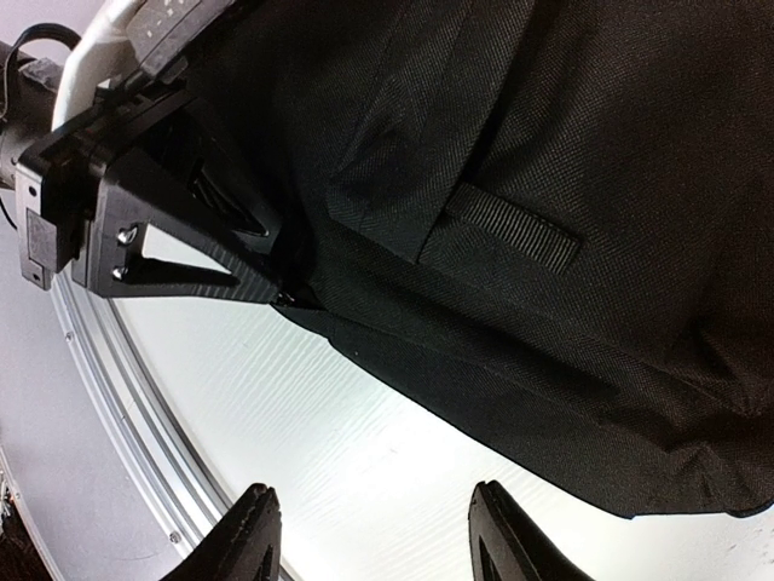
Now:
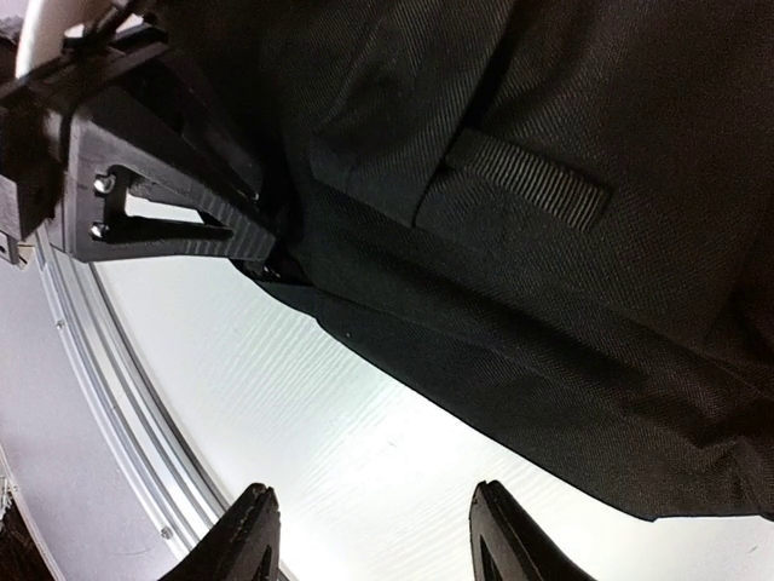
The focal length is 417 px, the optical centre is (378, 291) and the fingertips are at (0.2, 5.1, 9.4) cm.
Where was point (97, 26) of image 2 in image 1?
[125, 83]
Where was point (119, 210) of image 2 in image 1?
[137, 253]
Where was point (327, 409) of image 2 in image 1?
[332, 419]
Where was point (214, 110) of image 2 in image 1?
[233, 158]
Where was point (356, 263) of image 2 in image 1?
[365, 291]
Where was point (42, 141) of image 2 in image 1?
[88, 185]
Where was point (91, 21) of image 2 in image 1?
[120, 76]
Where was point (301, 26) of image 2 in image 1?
[314, 71]
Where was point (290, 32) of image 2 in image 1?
[303, 75]
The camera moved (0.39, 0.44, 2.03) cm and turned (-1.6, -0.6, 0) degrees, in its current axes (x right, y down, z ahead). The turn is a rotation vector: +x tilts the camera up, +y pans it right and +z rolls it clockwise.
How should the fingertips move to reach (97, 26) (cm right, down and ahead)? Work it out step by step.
Match in image 1: (125, 83)
Lens distortion: too large to triangulate
Depth by eye ≈ 9.7 cm
Right of the camera ≈ -9.4 cm
Down from the camera ≈ -8.9 cm
From the fingertips = (right, down, depth) − fingertips = (-9.4, -8.9, 9.7) − (0.2, 5.1, 9.4) = (-9.6, -14.0, 0.3) cm
Would the fingertips close on that exact spot? no
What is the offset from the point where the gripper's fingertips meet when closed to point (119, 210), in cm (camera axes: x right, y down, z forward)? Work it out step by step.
Match in image 1: (137, 253)
Lens distortion: too large to triangulate
Depth by eye ≈ 12.9 cm
Right of the camera ≈ -9.4 cm
Down from the camera ≈ -2.9 cm
From the fingertips = (right, down, depth) − fingertips = (-9.4, -2.9, 12.9) − (0.2, 5.1, 9.4) = (-9.6, -8.0, 3.5) cm
Would the fingertips close on that exact spot? no
